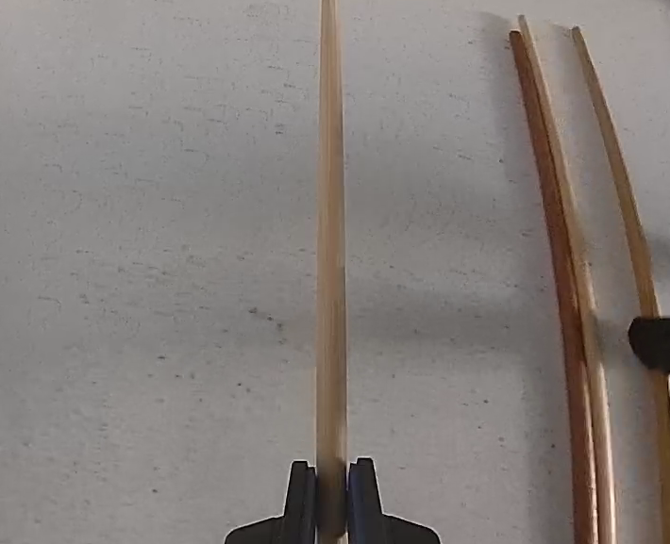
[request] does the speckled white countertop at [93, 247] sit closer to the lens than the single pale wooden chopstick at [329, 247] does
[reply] No.
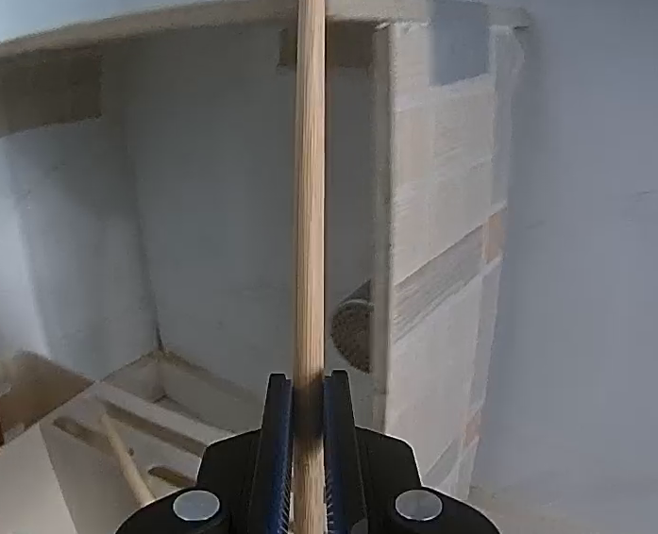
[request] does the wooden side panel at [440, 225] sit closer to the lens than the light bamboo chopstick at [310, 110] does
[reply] No.
